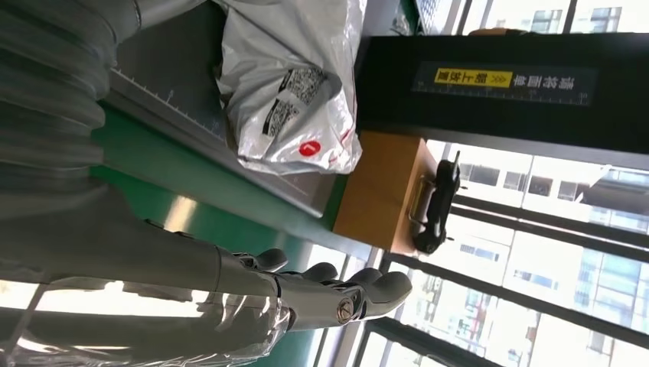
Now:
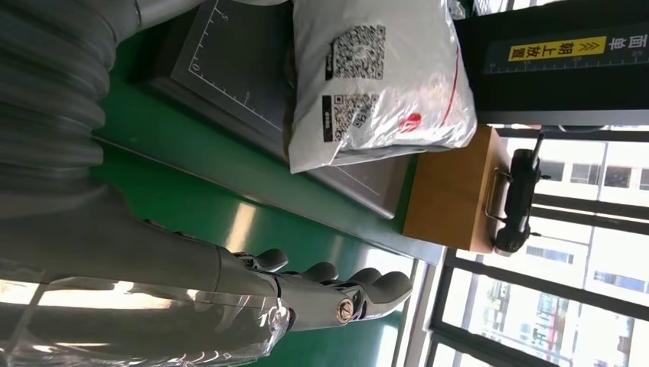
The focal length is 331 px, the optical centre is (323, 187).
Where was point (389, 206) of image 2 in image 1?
[317, 206]
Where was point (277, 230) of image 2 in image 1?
[201, 224]
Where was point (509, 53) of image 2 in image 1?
[436, 75]
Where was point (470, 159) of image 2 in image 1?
[399, 166]
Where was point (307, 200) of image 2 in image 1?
[234, 196]
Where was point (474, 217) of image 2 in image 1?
[398, 220]
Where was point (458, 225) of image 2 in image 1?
[382, 226]
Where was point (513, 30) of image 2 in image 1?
[442, 54]
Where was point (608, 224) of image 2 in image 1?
[527, 229]
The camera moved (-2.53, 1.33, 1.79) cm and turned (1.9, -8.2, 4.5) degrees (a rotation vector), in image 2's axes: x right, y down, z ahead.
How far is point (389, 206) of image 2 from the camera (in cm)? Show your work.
Same point in image 1: (317, 206)
Lens distortion: small
With the camera's turn undone = (317, 206) rotated by (-1.9, 8.2, -4.5) degrees = (367, 216)
Disparity in x = 367 - 389 = -22 px
Pixels from centre = 367 - 323 = 44 px
Depth = (focal length * move right - pixels from centre * move ahead) / disparity = (331 * (-2.53) - 44 * 1.79) / (-22) = (-837.43 - 78.76) / (-22) = -916.19 / (-22) = 41.6 cm
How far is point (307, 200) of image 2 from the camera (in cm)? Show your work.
Same point in image 1: (234, 196)
Lens distortion: small
With the camera's turn undone = (234, 196) rotated by (-1.9, 8.2, -4.5) degrees = (284, 212)
Disparity in x = 284 - 307 = -23 px
Pixels from centre = 284 - 323 = -39 px
Depth = (focal length * move right - pixels from centre * move ahead) / disparity = (331 * (-2.53) - (-39) * 1.79) / (-23) = (-837.43 - (-69.81)) / (-23) = -767.62 / (-23) = 33.4 cm
